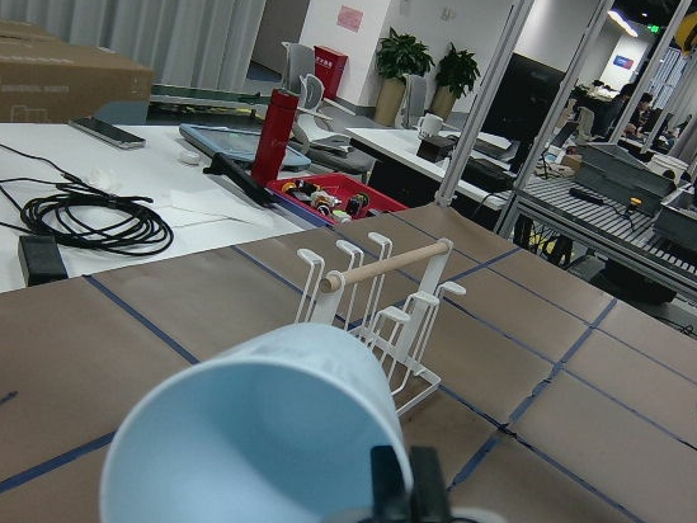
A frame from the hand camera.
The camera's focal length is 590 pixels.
### Hey, which is nearer the camera, the spot at (46, 263) or the spot at (354, 137)?
The spot at (46, 263).

### how far is it the spot at (331, 277) to the spot at (344, 343)
A rough figure will do.
About 316 mm.

### Give me the range from the camera to the spot at (331, 277). A rough figure will do.
About 507 mm.

### What's the range from the camera to the spot at (71, 455)? A rough figure will do.
About 481 mm.

### If I'm looking through this camera, how far away is the spot at (52, 146)? A rough figure will do.
About 1225 mm.

